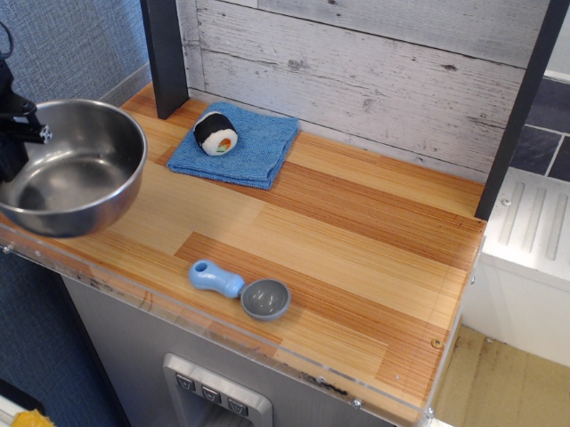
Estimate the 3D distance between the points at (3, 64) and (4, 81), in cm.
1.2
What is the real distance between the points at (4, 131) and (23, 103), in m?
0.030
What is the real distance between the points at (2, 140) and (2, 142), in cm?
0.1
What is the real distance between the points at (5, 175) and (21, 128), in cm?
4.8
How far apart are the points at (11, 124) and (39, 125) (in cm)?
2.2
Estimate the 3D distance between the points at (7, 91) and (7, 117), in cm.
1.9
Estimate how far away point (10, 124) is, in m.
0.384
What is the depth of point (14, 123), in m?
0.385
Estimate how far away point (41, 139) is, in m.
0.381
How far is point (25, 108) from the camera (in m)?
0.365
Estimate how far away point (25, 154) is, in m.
0.419
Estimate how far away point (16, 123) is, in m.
0.385
